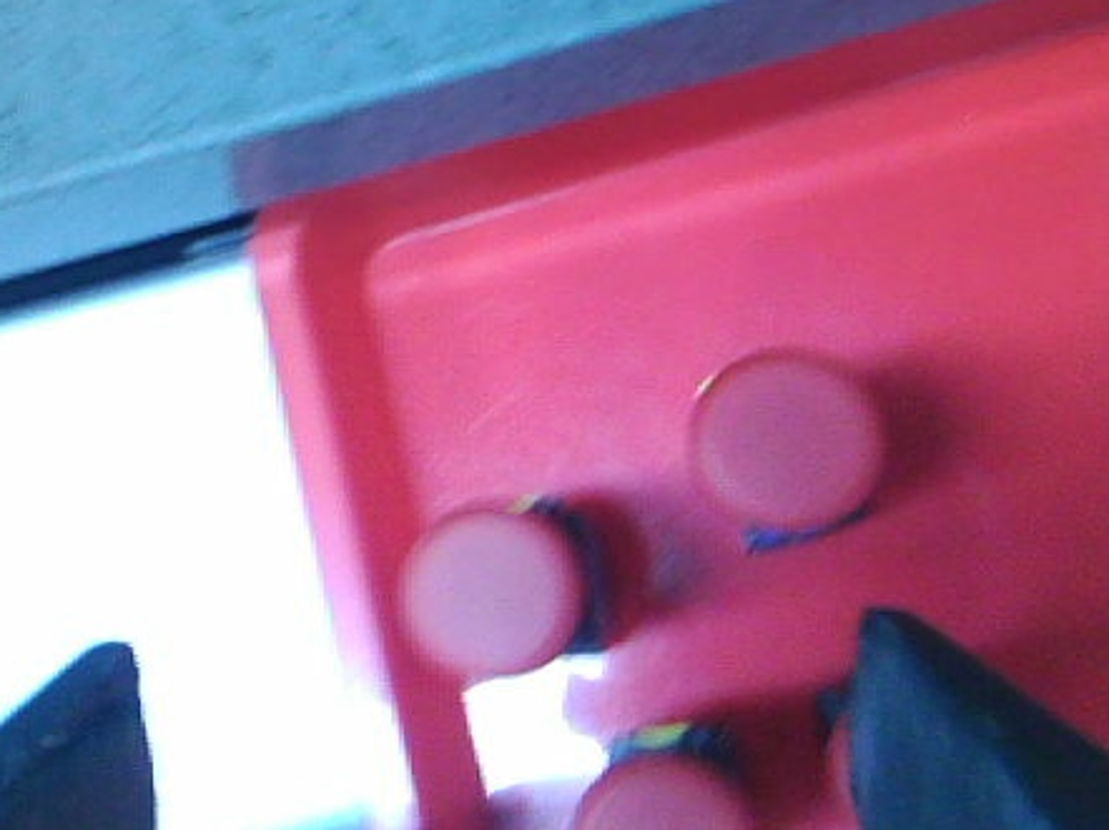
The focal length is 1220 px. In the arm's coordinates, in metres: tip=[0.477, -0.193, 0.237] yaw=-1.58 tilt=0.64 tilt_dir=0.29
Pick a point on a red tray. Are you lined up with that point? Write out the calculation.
Red tray: pixel (1032, 226)
Where the gripper would land if lowered straight down: (683, 704)
Error right in the image ≈ 0.094 m
Error up in the image ≈ 0.112 m
Image right, in the arm's axes = (cos(yaw), sin(yaw)) = (cos(-1.58), sin(-1.58)) = (-0.009, -1.000)
Image up, in the arm's axes = (-sin(yaw), cos(yaw)) = (1.000, -0.009)
Move = error right × image right + error up × image up = 0.094 × (-0.009, -1.000) + 0.112 × (1.000, -0.009) = (0.111, -0.095) m
New position = tip + move = (0.477, -0.193) + (0.111, -0.095) = (0.588, -0.288) m
Length of the move = √(0.111² + (-0.095)²) = 0.146 m
Lined up (within 0.02 m)? 0.146 ≥ 0.02, so no
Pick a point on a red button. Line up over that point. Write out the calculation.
Red button: pixel (786, 432)
Where the gripper would land if lowered straight down: (683, 704)
Error right in the image ≈ 0.030 m
Error up in the image ≈ 0.050 m
Image right, in the arm's axes = (cos(yaw), sin(yaw)) = (cos(-1.58), sin(-1.58)) = (-0.009, -1.000)
Image up, in the arm's axes = (-sin(yaw), cos(yaw)) = (1.000, -0.009)
Move = error right × image right + error up × image up = 0.030 × (-0.009, -1.000) + 0.050 × (1.000, -0.009) = (0.050, -0.030) m
New position = tip + move = (0.477, -0.193) + (0.050, -0.030) = (0.527, -0.223) m
Length of the move = √(0.050² + (-0.030)²) = 0.058 m
Already lined up (within 0.02 m)? 0.058 ≥ 0.02, so no
